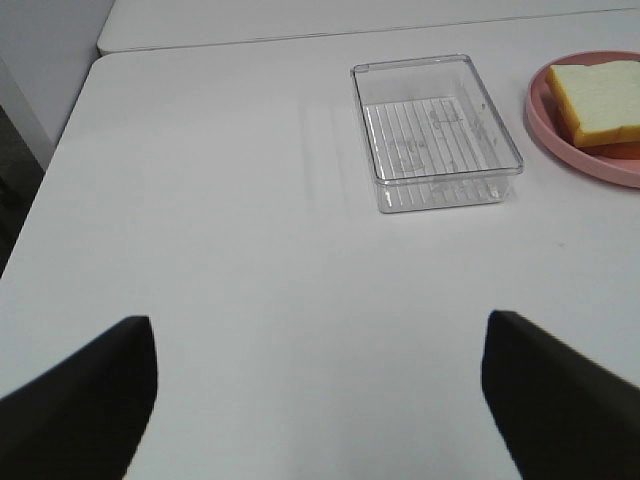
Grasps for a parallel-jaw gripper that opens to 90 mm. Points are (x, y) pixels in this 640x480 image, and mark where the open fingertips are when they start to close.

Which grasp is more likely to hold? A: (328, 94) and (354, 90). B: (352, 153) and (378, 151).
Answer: B

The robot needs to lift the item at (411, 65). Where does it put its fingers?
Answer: [[465, 141], [517, 143]]

